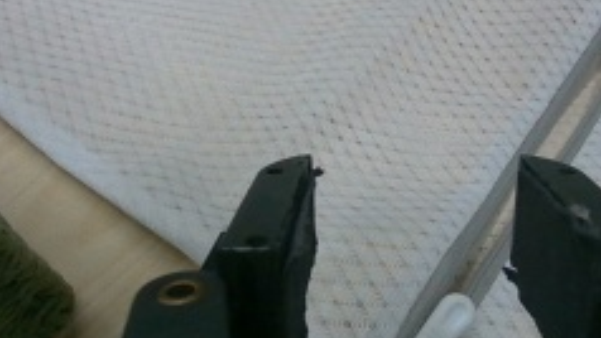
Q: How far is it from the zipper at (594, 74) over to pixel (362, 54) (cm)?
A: 10.1 centimetres
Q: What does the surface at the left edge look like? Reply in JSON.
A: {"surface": "light wood"}
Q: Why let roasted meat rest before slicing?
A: To help it keep its juices.
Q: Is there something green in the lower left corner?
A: Yes, something dark green.
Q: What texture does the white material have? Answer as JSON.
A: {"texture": "mesh-like, with a diamond pattern"}
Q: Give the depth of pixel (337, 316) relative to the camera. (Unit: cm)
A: 16.8 centimetres
